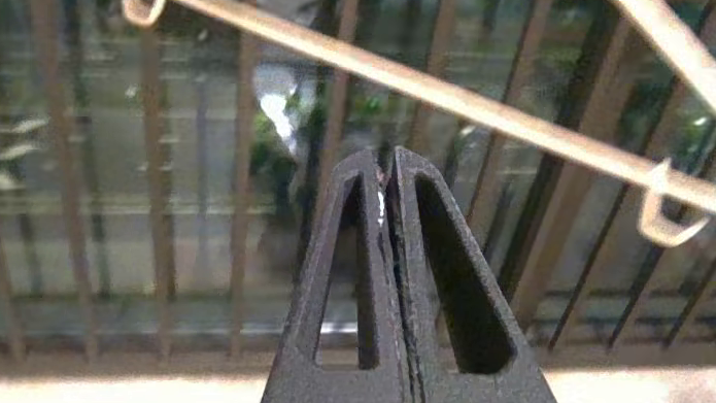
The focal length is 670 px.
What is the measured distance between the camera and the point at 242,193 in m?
1.021

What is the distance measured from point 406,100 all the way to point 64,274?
0.633 metres

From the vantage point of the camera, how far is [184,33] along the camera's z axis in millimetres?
856

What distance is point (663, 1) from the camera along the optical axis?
0.920 metres

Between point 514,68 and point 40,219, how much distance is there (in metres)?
0.746

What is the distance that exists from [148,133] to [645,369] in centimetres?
112.8

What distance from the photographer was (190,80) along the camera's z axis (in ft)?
2.960

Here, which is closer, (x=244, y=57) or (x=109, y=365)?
(x=244, y=57)

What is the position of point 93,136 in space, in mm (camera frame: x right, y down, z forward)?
(-382, -93, 936)

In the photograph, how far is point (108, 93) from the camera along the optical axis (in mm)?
894

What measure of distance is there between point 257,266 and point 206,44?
42.3cm

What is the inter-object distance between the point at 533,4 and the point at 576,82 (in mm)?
171

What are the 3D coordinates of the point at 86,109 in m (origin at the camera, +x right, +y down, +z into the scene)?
(-0.380, -0.127, 0.906)

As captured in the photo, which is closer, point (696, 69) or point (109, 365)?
point (696, 69)

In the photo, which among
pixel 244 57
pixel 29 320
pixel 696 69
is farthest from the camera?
pixel 29 320

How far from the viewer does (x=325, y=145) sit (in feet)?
3.255

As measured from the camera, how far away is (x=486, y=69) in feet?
3.166

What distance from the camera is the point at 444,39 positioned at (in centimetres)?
91.0

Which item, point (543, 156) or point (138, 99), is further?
point (543, 156)

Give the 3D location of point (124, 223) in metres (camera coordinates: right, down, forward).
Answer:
(-0.375, 0.034, 1.043)

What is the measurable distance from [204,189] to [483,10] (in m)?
0.485

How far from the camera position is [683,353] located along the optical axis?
144.0 cm

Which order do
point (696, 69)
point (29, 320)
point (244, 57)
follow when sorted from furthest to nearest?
1. point (29, 320)
2. point (696, 69)
3. point (244, 57)
